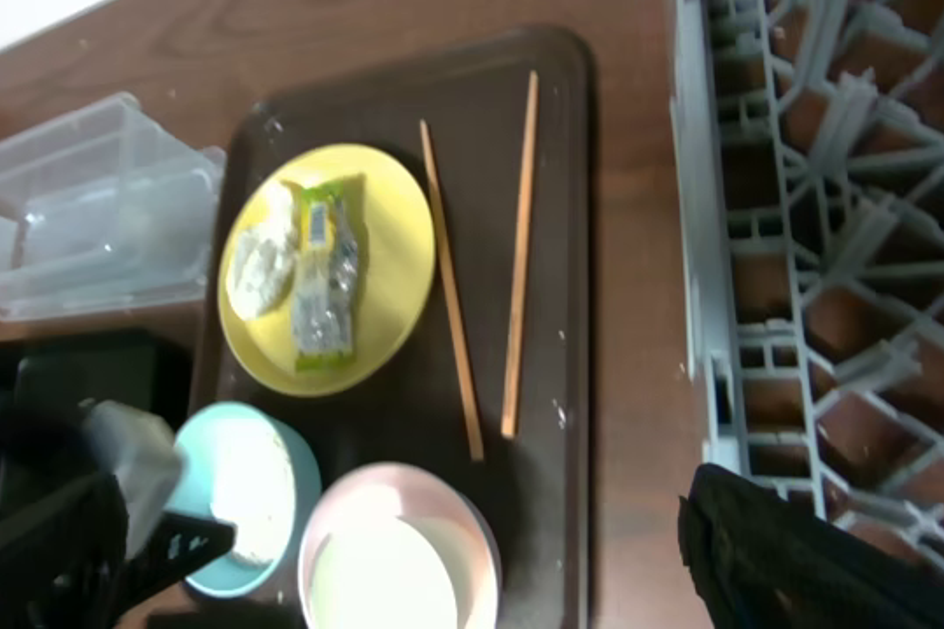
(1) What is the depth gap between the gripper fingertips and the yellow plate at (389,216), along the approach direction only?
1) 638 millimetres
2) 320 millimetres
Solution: 2
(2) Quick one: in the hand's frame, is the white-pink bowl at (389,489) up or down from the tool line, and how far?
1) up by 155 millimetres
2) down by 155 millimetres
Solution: 2
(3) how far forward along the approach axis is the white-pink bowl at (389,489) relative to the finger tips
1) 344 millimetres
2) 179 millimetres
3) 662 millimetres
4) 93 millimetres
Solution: 2
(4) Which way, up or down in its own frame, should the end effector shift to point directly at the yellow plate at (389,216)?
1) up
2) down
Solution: 2
